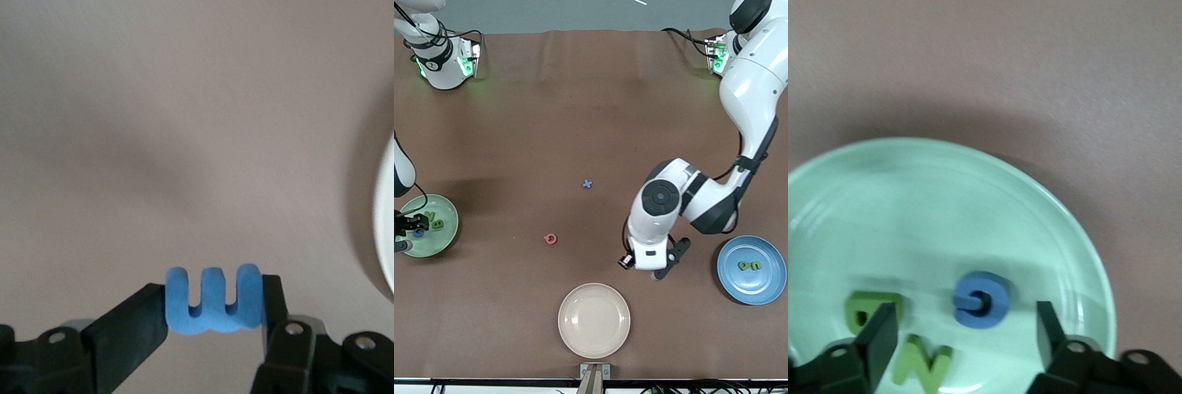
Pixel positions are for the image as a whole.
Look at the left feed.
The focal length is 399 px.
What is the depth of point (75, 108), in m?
0.234
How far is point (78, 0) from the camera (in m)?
0.228
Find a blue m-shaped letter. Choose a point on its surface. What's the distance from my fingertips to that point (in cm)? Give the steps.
Where the fingertips would meet: pixel (210, 311), depth ≈ 16.4 cm
Blue m-shaped letter: pixel (211, 301), depth ≈ 14.4 cm
Ahead = object depth − fingertip depth = 14.4 − 16.4 = -2.0 cm
Right of the fingertips ≈ 0.2 cm
Down from the fingertips ≈ -1.1 cm
Straight-line distance = √(ahead² + right² + down²) = √((-2.0)² + 0.2² + (-1.1)²) = 2.3 cm
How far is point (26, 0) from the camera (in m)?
0.225
